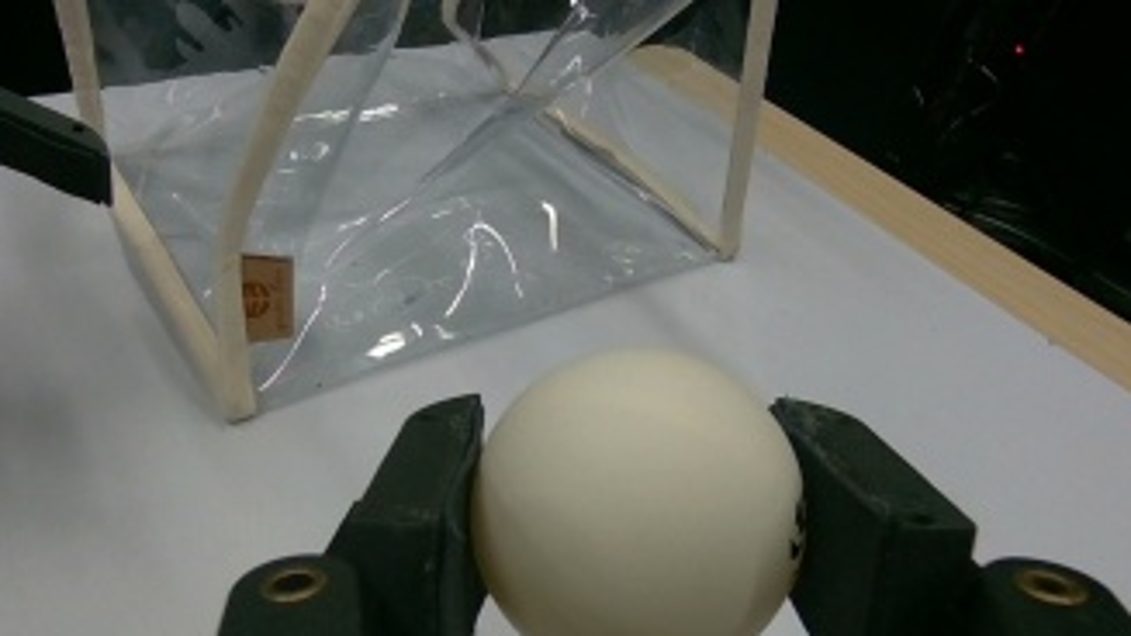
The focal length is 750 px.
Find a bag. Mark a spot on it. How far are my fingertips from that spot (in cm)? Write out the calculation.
Where the fingertips would meet: pixel (625, 457), depth ≈ 11.2 cm
Bag: pixel (413, 171), depth ≈ 40.1 cm
Ahead = object depth - fingertip depth = 40.1 - 11.2 = 28.9 cm
Right of the fingertips ≈ -9.0 cm
Down from the fingertips ≈ -13.6 cm
Total distance = √(ahead² + right² + down²) = √(28.9² + (-9.0)² + (-13.6)²) = 33.2 cm
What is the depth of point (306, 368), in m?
0.29
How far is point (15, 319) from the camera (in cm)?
29.2
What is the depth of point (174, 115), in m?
0.41
